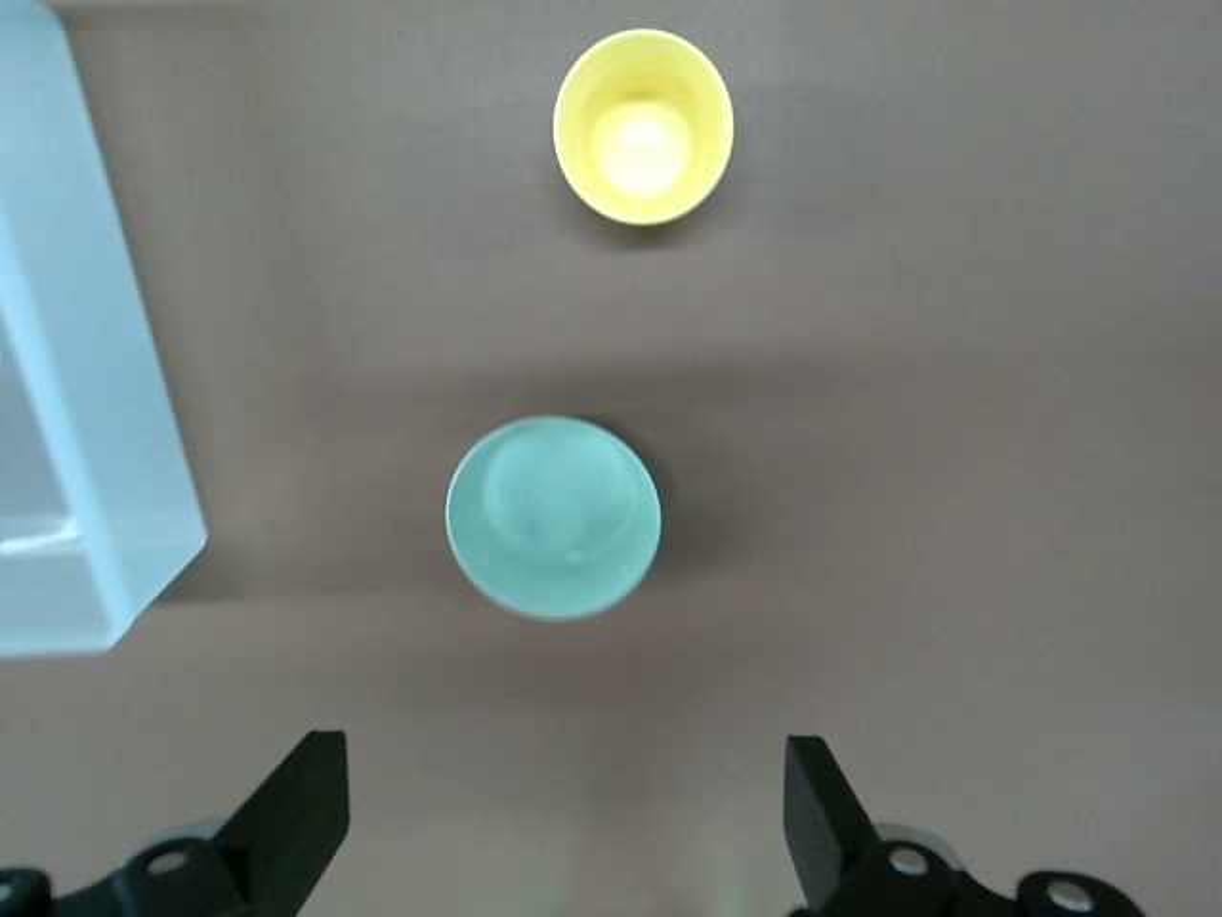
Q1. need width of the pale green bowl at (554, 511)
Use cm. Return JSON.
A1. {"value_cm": 12.4}

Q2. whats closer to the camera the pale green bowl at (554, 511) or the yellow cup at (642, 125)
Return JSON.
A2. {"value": "yellow cup"}

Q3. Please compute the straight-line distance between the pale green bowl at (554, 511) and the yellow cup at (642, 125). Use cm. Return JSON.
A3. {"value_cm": 22.2}

